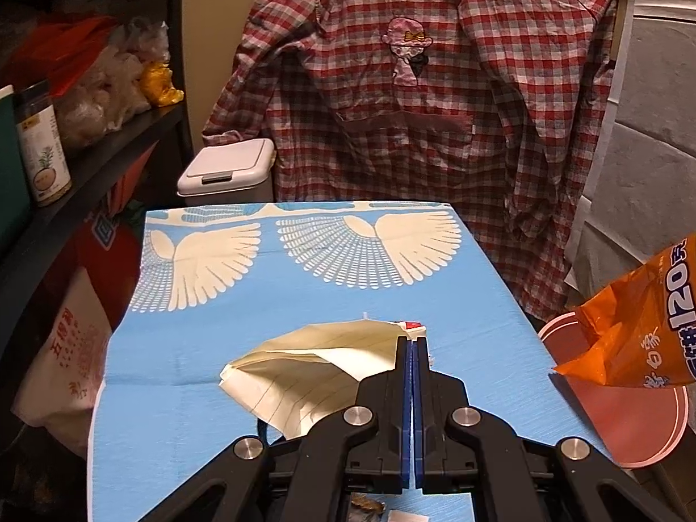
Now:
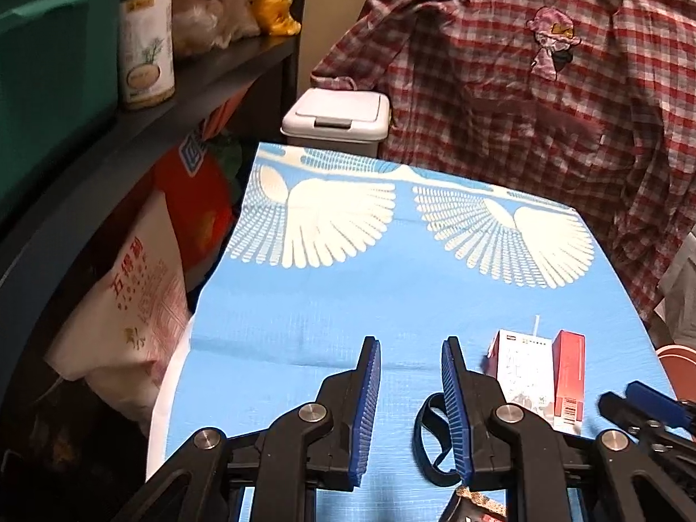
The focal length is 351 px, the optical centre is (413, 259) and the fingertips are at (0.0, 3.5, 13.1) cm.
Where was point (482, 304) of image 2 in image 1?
[335, 311]
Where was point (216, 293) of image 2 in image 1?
[122, 341]
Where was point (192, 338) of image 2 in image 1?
[106, 377]
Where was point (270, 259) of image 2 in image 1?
[160, 306]
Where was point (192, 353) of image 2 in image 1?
[106, 387]
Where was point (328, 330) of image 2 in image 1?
[199, 353]
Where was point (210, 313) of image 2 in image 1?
[117, 355]
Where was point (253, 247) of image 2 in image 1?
[148, 300]
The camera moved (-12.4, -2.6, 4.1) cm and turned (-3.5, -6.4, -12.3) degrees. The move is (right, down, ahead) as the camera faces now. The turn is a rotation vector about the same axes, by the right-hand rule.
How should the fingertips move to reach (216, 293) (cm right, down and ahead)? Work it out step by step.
In image 1: (122, 341)
Lens distortion: too large to triangulate
Depth by eye: about 27.4 cm
Right of the camera: about -17.4 cm
Down from the camera: about 3.0 cm
Offset = (right, down, depth) - fingertips = (-17.4, 3.0, 27.4) - (0.0, 3.5, 13.1) = (-17.4, -0.5, 14.3) cm
Would the fingertips close on that exact spot? no
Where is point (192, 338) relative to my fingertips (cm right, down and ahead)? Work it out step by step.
In image 1: (106, 377)
Lens distortion: too large to triangulate
Depth by eye: about 23.8 cm
Right of the camera: about -17.9 cm
Down from the camera: about 6.4 cm
Offset = (right, down, depth) - fingertips = (-17.9, 6.4, 23.8) - (0.0, 3.5, 13.1) = (-17.9, 2.9, 10.7) cm
Would the fingertips close on that exact spot? no
